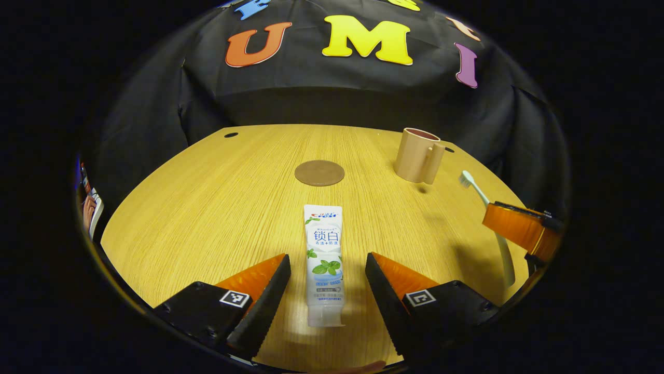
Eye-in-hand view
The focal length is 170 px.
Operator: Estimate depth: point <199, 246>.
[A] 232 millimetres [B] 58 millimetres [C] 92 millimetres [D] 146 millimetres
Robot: [D]
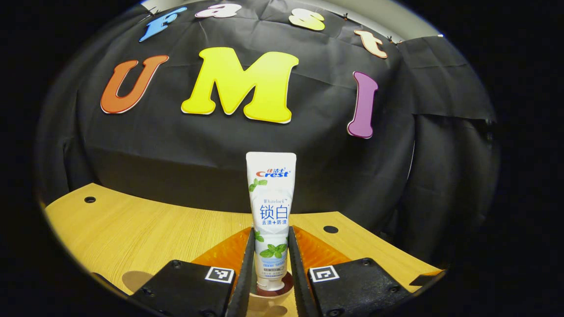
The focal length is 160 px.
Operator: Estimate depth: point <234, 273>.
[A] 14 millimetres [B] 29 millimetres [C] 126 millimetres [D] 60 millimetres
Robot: [D]
